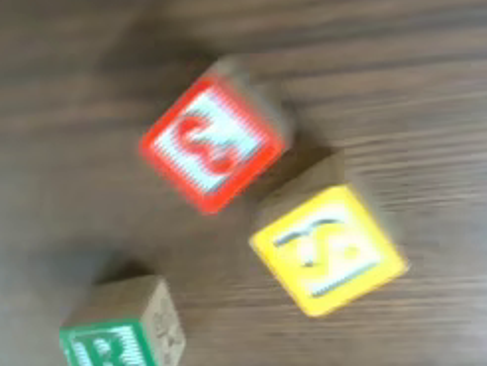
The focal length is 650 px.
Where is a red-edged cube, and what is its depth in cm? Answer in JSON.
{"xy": [218, 139], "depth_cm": 17.8}
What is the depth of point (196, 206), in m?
0.218
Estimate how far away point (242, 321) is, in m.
0.227
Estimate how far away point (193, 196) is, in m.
0.184
